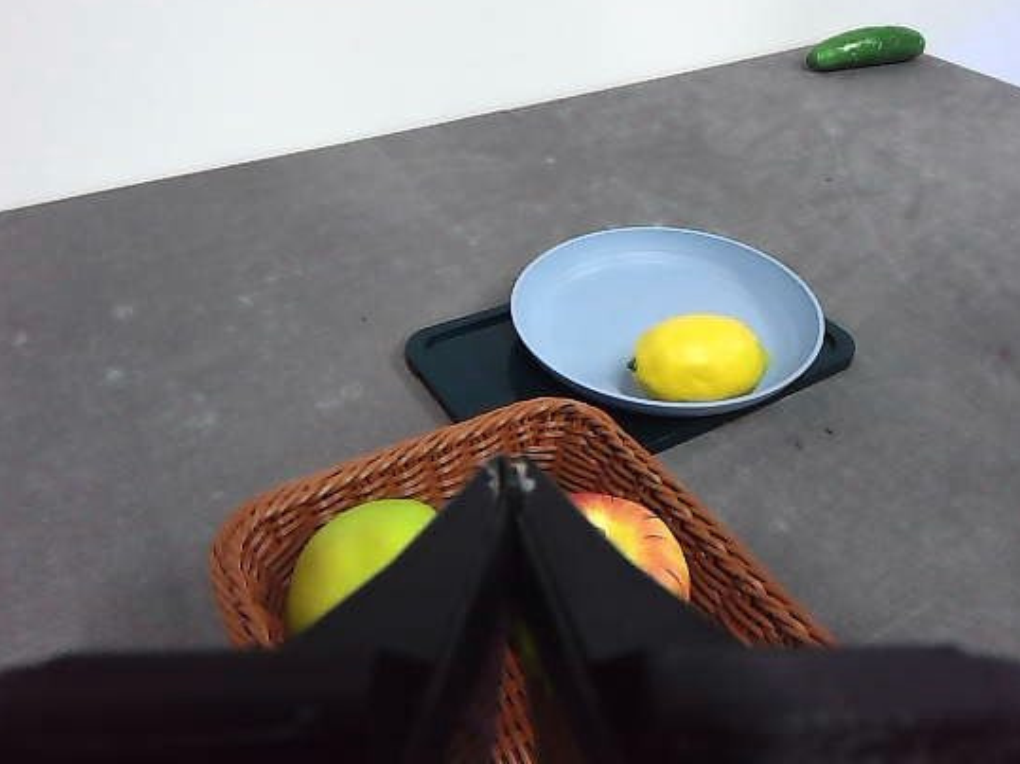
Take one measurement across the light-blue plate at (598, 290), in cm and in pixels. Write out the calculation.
Real span ≈ 20.1 cm
Edge pixels: (513, 321), (822, 321)
Span in pixels = 822 - 513 = 309 px
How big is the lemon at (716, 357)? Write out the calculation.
Real span ≈ 7.7 cm
Edge pixels: (634, 357), (767, 357)
Span in pixels = 767 - 634 = 133 px
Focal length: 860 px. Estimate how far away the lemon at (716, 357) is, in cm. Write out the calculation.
Depth = focal length * real span / span in pixels = 860 * 7.7 / 133 = 49.8 cm
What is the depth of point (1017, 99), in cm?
96.5
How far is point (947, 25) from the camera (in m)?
1.218
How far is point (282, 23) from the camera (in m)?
0.751
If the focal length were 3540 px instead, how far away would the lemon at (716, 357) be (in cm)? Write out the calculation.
Depth = focal length * real span / span in pixels = 3540 * 7.7 / 133 = 204.9 cm
